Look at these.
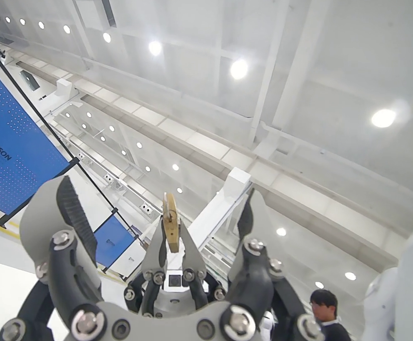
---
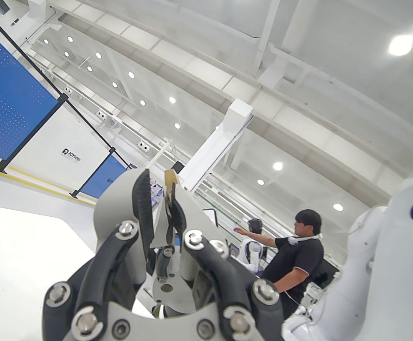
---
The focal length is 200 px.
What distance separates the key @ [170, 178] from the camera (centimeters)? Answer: 13.7 centimeters
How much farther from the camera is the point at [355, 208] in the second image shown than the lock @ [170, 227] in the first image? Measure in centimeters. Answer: 553.7 centimeters
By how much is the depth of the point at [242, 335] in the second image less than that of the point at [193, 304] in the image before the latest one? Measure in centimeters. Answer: 7.1 centimeters
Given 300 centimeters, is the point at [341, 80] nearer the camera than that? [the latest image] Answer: no
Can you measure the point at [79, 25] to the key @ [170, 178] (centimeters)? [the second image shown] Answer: 878.5 centimeters
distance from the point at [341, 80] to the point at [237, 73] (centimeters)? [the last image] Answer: 233.8 centimeters
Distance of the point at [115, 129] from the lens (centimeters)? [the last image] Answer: 669.5 centimeters
